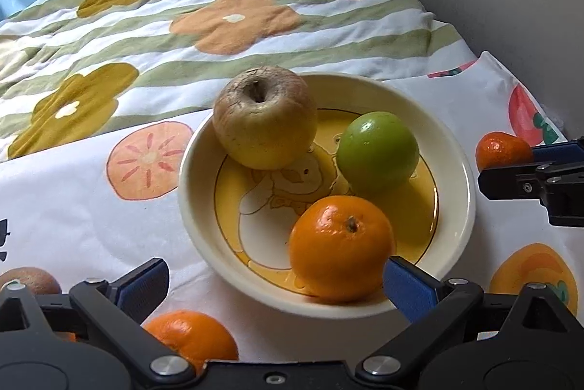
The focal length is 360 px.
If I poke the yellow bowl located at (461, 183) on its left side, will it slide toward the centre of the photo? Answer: No.
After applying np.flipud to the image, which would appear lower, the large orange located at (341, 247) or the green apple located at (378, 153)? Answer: The green apple.
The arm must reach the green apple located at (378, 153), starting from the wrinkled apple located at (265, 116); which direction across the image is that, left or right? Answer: Right.
